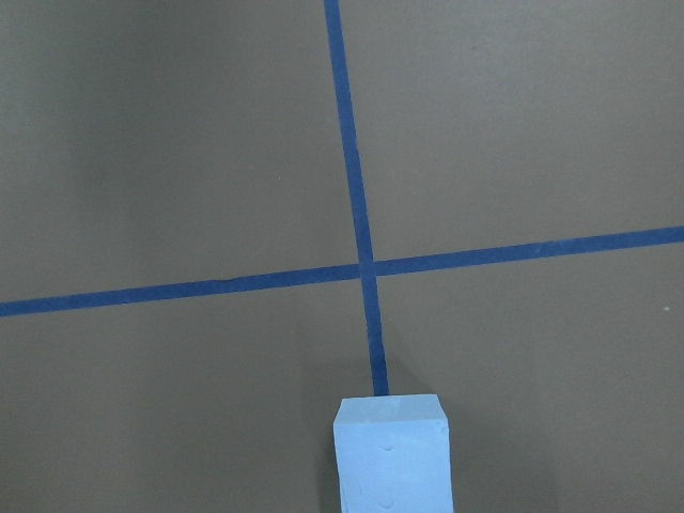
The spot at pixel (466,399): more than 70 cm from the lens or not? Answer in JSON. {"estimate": false}
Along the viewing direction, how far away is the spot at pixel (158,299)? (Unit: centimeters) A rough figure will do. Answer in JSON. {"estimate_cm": 33}
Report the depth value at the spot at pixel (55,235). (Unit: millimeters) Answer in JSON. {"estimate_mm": 343}
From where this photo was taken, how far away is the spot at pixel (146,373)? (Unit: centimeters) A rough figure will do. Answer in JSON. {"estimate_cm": 33}
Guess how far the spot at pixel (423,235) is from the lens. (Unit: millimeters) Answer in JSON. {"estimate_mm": 317}
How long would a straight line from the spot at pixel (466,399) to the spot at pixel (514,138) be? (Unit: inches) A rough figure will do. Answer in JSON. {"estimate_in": 7}
